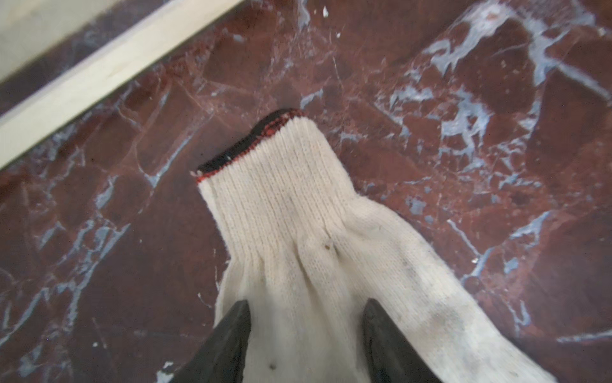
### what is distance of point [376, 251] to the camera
Approx. 95 millimeters.

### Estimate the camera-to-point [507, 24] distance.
Approx. 113 millimeters.

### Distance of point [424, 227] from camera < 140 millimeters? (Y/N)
Y.

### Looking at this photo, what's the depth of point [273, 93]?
Approx. 116 millimeters.

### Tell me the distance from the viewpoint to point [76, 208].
Approx. 114 millimeters.

